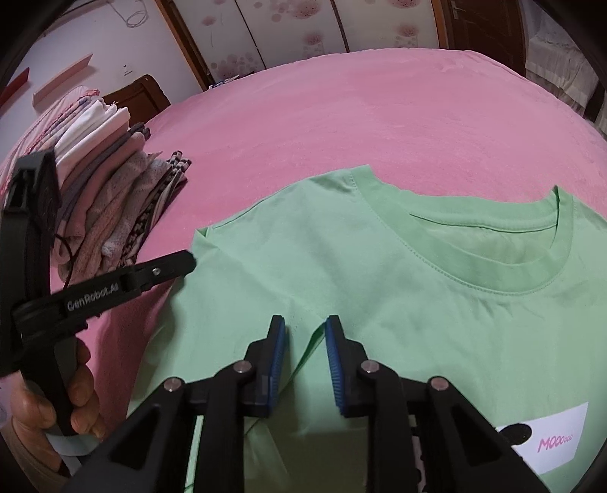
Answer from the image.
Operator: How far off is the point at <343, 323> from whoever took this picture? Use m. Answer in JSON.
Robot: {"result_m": 0.116}
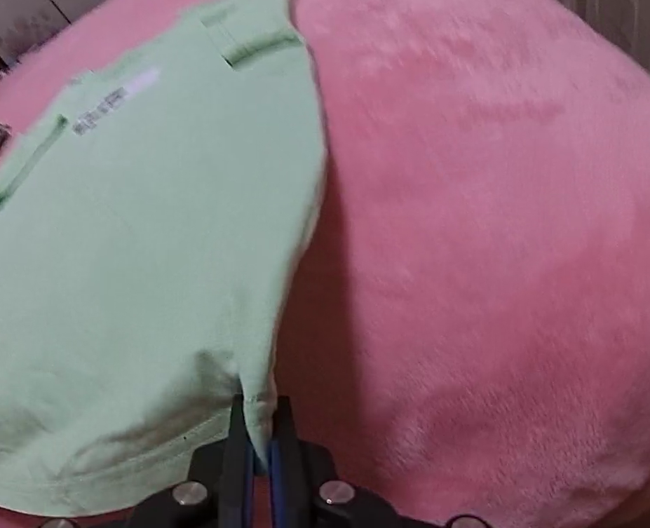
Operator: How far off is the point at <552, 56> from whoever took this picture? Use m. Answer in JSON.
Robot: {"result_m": 0.212}
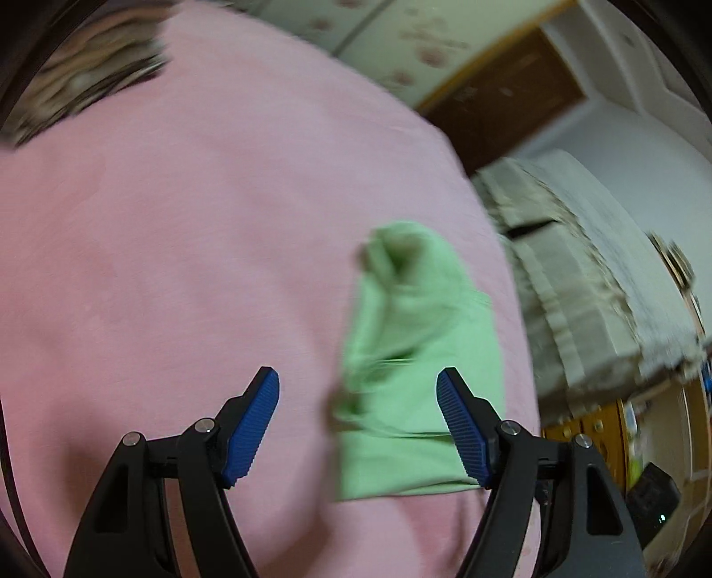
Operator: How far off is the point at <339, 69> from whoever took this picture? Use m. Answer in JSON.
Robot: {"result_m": 0.785}
